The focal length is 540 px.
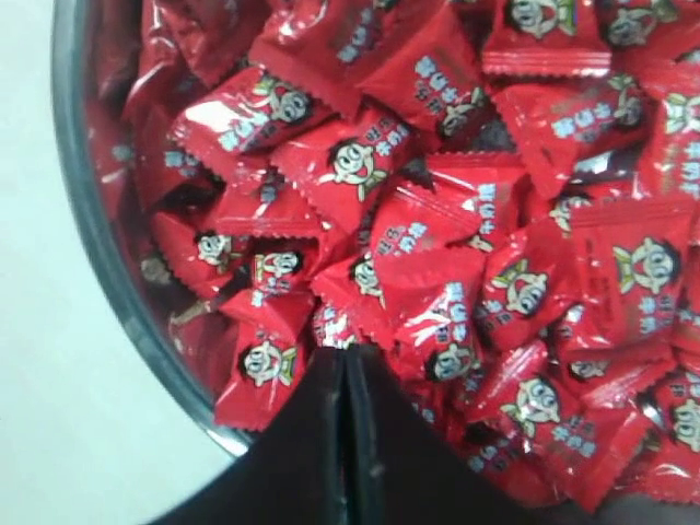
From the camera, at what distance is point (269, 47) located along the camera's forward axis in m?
0.132

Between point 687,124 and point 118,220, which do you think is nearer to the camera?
point 687,124

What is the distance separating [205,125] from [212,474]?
0.130 meters

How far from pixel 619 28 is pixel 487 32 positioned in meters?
0.030

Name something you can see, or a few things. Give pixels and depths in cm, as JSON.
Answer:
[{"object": "red candies", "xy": [438, 219], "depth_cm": 14.6}]

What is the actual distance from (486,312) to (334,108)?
0.217ft

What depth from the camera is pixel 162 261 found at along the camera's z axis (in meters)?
0.157

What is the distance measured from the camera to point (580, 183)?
5.65 inches

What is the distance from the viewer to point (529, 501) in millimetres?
147

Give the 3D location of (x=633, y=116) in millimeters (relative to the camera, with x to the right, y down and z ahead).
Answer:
(71, -31, 136)

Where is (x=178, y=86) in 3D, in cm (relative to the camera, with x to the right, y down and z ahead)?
(-4.6, -4.2, 14.8)

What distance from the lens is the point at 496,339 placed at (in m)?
0.147

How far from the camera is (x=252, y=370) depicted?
152 millimetres

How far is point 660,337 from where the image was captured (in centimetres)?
13.1

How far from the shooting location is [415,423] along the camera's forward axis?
0.273 ft

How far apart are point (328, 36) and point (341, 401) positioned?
8.3 centimetres

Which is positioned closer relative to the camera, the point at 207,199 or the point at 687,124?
the point at 687,124
